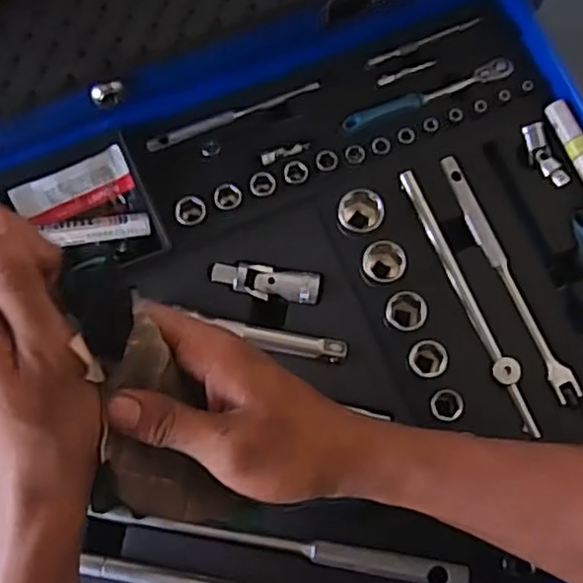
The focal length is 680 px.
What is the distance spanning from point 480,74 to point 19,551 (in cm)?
40.8

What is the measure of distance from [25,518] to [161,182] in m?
0.23

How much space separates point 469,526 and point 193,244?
0.24 m

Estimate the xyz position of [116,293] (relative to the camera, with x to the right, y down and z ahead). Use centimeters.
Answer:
(-7.8, 0.3, 30.6)

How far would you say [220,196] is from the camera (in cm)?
45.1

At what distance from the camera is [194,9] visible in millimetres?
403

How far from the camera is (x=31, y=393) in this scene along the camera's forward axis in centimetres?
28.1

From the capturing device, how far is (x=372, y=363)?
0.43 m

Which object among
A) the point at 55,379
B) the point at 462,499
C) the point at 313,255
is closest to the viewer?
the point at 55,379

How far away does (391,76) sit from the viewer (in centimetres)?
48.0

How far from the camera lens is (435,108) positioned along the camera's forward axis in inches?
18.57

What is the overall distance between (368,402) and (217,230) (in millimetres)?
149

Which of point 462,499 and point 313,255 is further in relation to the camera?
point 313,255

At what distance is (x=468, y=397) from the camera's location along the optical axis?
41.3 cm

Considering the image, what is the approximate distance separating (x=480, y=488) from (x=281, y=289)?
0.583ft

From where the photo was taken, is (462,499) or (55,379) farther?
(462,499)

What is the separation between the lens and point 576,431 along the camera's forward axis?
0.42 meters

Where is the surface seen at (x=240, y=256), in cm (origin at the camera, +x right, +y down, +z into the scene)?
(-3.3, -2.0, 44.9)

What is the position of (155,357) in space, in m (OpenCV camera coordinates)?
(-0.064, 0.033, 0.319)

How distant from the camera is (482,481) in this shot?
0.34m

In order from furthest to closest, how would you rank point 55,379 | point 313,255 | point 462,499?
point 313,255, point 462,499, point 55,379
